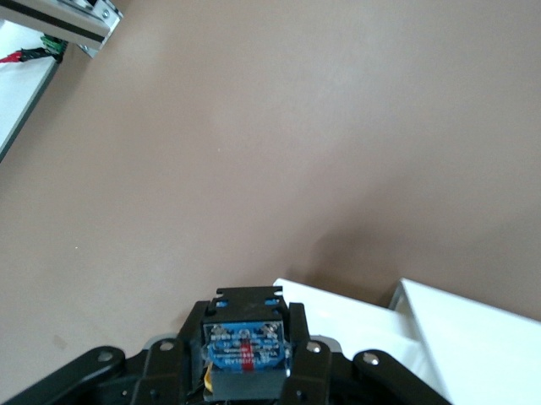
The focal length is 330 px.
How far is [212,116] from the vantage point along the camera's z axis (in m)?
0.487

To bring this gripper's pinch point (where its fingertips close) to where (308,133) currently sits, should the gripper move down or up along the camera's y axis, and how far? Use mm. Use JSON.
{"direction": "up", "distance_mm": 160}

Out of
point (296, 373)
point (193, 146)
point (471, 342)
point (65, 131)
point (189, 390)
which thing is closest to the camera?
point (296, 373)

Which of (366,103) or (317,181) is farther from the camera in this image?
(317,181)

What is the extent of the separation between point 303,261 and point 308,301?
0.425 feet

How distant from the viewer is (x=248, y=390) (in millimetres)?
135

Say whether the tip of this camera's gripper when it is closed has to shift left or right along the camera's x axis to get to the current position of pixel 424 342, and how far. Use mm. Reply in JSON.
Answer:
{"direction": "right", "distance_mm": 169}

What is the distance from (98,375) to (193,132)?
0.433m

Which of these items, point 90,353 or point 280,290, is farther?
point 280,290

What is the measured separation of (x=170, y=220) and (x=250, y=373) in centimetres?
43.7

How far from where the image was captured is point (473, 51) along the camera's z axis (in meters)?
0.404

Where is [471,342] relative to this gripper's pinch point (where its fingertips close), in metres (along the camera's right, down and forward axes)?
(0.230, 0.093, 0.194)

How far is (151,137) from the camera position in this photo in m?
0.512

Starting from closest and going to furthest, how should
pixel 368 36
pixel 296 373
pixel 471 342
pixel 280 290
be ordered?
pixel 296 373, pixel 280 290, pixel 471 342, pixel 368 36

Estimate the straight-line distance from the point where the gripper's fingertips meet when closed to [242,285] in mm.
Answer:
385

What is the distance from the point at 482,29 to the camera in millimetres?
397

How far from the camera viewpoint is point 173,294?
0.569 m

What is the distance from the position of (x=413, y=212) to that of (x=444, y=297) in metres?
0.128

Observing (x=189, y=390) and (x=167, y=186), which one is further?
(x=167, y=186)

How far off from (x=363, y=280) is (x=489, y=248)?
0.584 feet

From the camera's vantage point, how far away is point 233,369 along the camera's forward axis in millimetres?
133

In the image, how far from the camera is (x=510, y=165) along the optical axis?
1.393 ft

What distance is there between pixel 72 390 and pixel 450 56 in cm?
48.8

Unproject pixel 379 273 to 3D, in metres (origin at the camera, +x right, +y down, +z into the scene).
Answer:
(0.161, 0.105, 0.491)

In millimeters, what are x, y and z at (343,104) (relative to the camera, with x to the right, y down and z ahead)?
(97, -137, 448)

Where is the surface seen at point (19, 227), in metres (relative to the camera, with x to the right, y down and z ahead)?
(-0.470, 0.044, 0.603)

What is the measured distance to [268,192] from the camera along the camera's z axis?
49.6 cm
